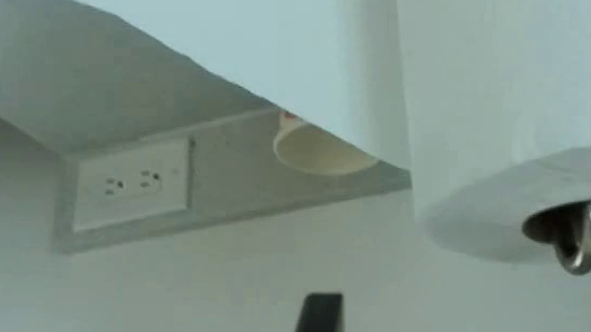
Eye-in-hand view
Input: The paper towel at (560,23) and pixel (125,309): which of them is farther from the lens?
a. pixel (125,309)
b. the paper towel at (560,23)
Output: a
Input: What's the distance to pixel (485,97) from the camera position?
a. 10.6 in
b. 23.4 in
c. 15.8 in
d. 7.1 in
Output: a
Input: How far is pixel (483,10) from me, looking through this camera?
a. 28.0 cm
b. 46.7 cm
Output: a
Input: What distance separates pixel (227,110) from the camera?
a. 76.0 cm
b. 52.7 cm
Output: a
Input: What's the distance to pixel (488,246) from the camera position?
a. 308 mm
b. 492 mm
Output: a
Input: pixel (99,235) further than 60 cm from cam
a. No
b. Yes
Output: b
